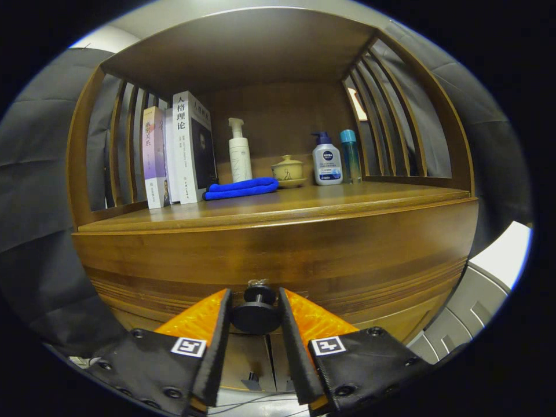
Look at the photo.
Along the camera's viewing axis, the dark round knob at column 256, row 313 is 11.0 cm out.
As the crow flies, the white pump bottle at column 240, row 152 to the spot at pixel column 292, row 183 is 13.8 cm.
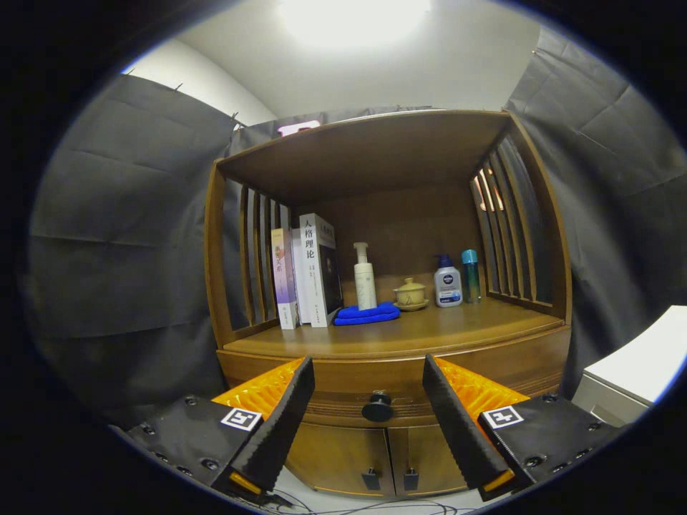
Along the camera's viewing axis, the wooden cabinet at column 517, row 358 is 20.5 cm out.
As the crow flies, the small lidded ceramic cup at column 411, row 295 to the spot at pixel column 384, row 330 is 17.1 cm.
